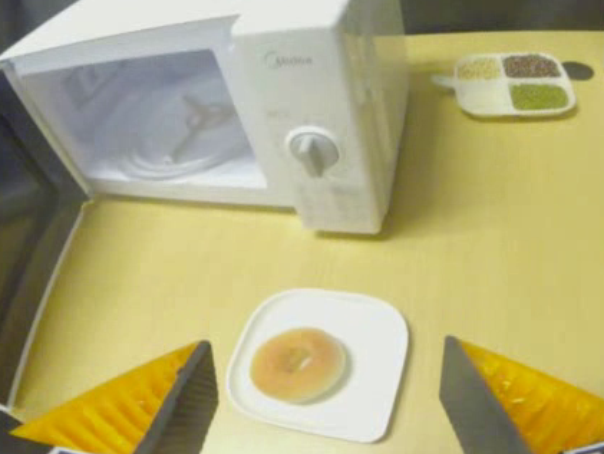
closer one? the yellow wood-grain counter seen at (583, 233) / the divided tray seen at (514, 86)
the yellow wood-grain counter
Give the depth of the square white plate seen at (376, 364) relative to the camera. A rough figure will do.
approx. 351 mm
The point at (114, 115) or the point at (317, 210): which one is farther away from the camera?
the point at (114, 115)
Estimate how far from the lens the point at (286, 151) is. A rough figure will do.
approx. 374 mm
What margin of depth does the point at (244, 181) have over the point at (431, 247)? A rough figure will do.
approx. 69 mm
